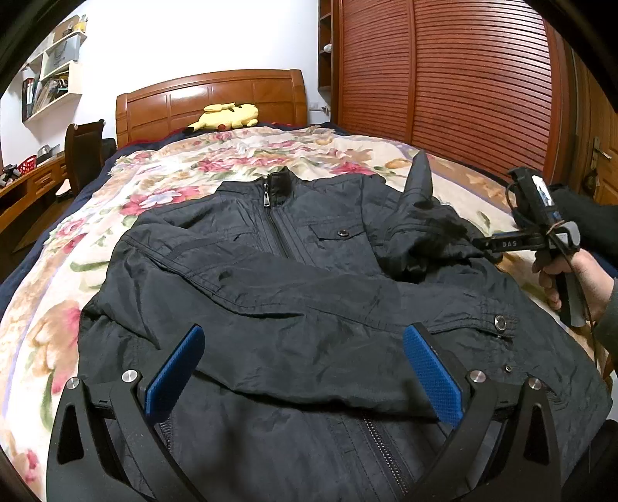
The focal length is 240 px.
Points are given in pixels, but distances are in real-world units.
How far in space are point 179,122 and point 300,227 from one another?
1.473m

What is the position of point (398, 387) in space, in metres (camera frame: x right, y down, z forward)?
(0.059, 0.080, 0.124)

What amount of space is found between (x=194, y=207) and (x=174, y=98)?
1423 mm

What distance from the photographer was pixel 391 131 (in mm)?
1007

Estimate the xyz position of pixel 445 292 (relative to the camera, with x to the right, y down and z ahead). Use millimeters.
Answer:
(131, 30, 191)

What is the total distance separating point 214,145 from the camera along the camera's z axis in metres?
1.069

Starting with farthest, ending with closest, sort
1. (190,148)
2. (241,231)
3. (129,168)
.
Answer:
(190,148) → (129,168) → (241,231)

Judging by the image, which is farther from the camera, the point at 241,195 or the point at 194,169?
the point at 194,169

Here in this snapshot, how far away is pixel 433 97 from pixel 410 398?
1059mm

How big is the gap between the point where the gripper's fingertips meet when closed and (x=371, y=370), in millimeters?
58

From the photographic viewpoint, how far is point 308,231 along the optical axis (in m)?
0.341

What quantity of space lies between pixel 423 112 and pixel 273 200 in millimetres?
860

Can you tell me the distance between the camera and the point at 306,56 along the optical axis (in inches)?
52.92

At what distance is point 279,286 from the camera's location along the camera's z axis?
0.225 meters

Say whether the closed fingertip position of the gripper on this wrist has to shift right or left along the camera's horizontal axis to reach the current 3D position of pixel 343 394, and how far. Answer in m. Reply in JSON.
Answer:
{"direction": "right", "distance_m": 0.024}

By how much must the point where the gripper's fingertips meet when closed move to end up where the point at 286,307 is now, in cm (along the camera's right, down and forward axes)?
(-1.4, 0.6, 6.7)

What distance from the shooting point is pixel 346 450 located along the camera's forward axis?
0.339 ft

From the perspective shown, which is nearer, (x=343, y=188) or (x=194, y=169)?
(x=343, y=188)

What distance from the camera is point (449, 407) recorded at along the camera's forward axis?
57mm

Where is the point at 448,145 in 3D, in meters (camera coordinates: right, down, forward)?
(0.575, -0.454, 0.739)

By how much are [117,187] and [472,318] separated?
1008 mm

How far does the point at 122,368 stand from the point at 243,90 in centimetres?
173.1

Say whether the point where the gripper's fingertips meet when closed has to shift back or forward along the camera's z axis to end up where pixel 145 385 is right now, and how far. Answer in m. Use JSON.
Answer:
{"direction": "back", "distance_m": 0.073}

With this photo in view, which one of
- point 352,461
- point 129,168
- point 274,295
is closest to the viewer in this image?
point 352,461

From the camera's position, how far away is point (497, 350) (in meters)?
0.138

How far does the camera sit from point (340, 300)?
0.666 ft
